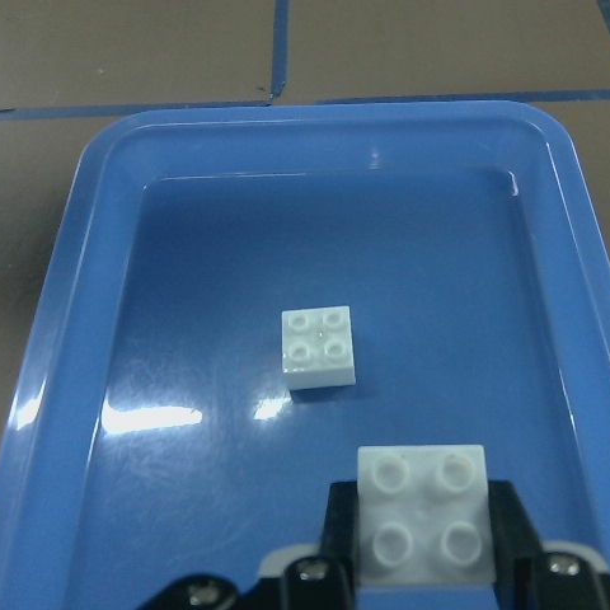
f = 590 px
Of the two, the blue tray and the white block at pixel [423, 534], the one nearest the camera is the white block.
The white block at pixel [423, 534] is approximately thirty millimetres in width.
